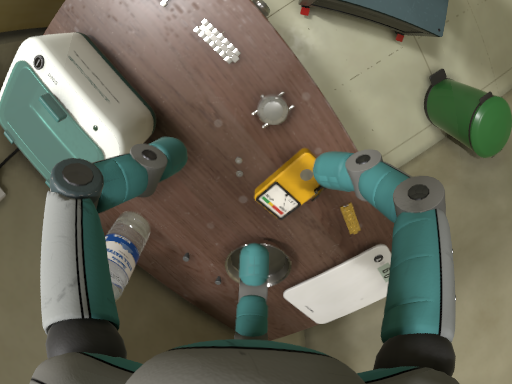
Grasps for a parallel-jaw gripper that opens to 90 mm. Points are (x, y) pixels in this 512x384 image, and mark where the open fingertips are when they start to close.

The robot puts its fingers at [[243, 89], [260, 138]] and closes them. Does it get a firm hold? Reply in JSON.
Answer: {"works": false, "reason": "slips"}

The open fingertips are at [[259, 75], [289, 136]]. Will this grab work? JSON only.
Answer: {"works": true}

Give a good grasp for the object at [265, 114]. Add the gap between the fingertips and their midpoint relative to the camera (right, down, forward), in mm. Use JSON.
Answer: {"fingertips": [[249, 87], [293, 128]], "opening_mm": 75, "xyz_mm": [20, -102, 308]}

